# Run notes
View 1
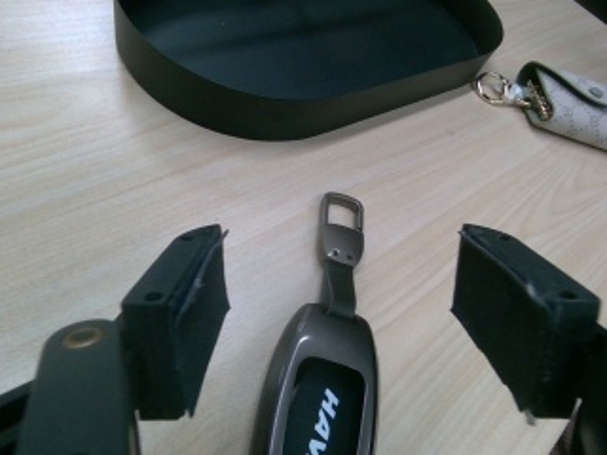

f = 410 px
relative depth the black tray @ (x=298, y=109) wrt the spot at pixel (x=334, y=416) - 6.8 centimetres
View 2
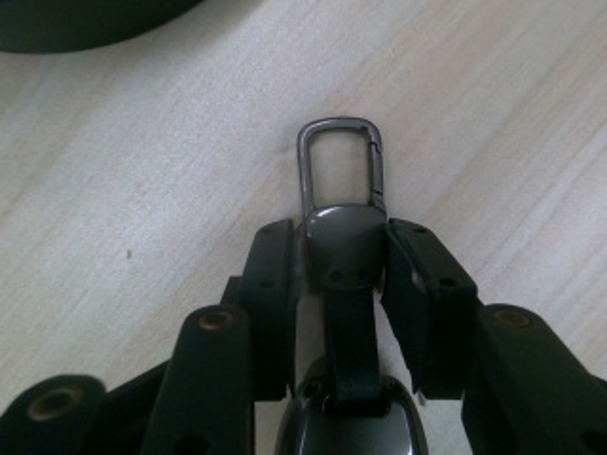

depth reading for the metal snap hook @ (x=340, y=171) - 11.0 centimetres
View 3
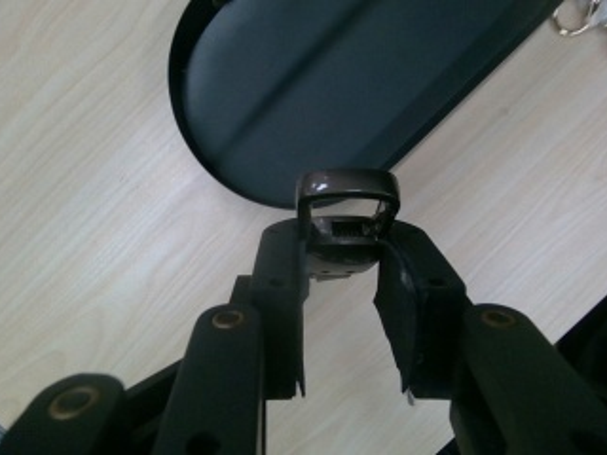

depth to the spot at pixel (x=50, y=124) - 26.6 centimetres
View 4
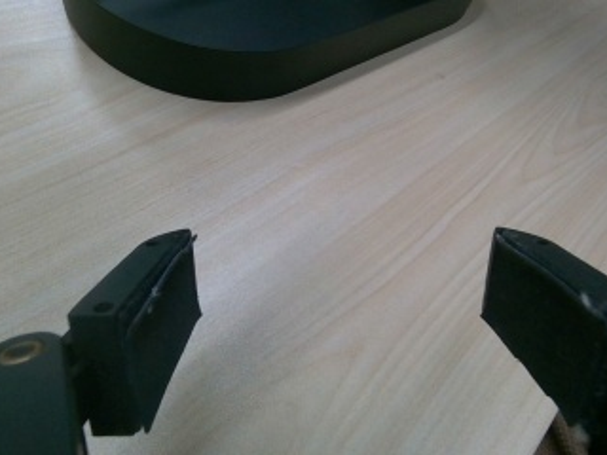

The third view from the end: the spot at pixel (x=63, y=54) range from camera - 10.1 centimetres
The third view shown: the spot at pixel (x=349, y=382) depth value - 29.8 centimetres
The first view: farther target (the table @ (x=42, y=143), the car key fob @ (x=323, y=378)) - the table
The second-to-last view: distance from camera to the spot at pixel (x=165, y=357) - 29.0 centimetres
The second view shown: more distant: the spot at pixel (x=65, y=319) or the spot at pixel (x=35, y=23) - the spot at pixel (x=65, y=319)
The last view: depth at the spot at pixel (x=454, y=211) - 20.0 centimetres
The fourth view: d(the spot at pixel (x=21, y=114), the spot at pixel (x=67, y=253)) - 6.8 centimetres
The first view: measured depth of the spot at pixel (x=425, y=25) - 34.2 centimetres
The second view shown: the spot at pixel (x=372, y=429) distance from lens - 8.4 centimetres
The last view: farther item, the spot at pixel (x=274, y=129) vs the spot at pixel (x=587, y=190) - the spot at pixel (x=587, y=190)
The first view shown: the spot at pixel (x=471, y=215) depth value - 23.6 centimetres
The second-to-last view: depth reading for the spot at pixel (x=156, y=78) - 26.6 centimetres
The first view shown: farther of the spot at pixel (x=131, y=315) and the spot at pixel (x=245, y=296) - the spot at pixel (x=245, y=296)
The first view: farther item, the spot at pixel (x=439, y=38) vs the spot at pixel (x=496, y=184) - the spot at pixel (x=439, y=38)
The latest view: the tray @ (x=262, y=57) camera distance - 18.2 centimetres
